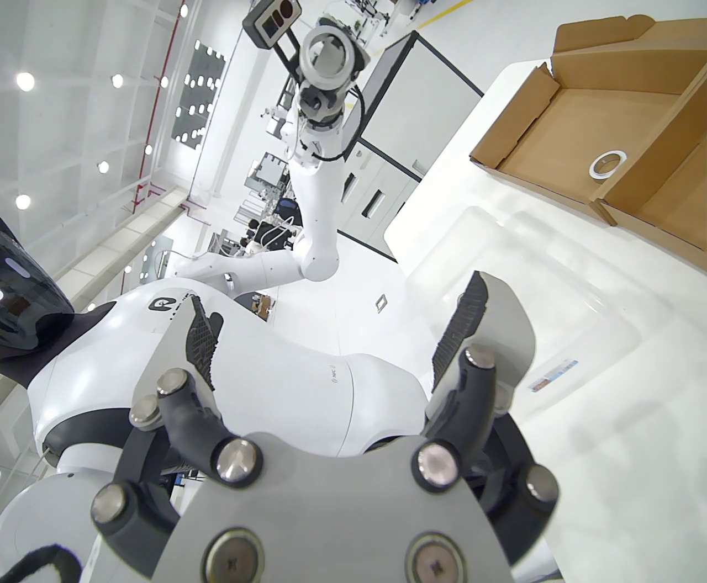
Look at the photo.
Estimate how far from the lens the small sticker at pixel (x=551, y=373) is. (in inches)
13.4
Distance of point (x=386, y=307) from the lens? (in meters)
1.840
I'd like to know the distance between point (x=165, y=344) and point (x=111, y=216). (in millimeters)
6163
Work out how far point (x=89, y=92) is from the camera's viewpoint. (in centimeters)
319.6
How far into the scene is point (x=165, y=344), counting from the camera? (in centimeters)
9.2
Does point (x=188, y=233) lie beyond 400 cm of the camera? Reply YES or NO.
YES
